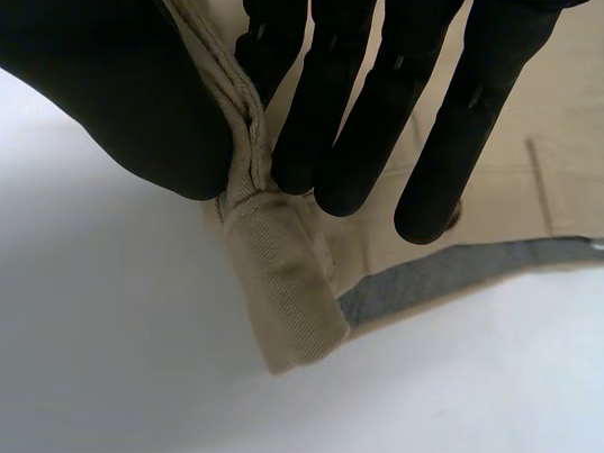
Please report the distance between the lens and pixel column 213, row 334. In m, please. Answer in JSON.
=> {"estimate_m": 0.158}
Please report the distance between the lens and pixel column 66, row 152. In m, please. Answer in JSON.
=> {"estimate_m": 0.153}
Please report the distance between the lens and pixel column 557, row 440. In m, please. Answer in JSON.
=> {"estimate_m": 0.227}
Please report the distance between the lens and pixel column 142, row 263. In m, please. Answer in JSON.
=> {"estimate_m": 0.153}
